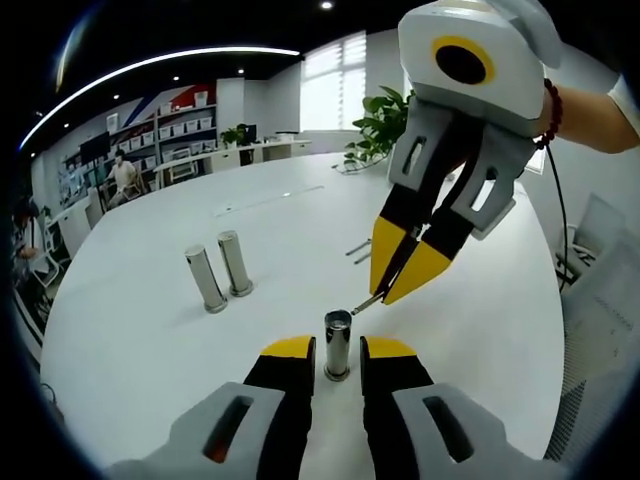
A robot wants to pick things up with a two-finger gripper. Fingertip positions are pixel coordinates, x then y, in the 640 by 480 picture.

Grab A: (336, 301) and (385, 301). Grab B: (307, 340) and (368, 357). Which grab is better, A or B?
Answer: B

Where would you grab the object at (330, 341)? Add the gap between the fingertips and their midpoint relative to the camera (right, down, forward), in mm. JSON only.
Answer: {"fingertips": [[306, 346], [367, 350]], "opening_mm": 37, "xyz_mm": [2, 63, 117]}

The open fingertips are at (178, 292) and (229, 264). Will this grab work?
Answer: No

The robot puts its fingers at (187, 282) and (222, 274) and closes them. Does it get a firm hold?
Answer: Yes

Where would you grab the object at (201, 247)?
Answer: [[183, 273], [228, 283]]

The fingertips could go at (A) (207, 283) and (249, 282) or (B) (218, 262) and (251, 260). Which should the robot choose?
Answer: B

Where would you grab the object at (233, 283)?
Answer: [[214, 256], [256, 270]]

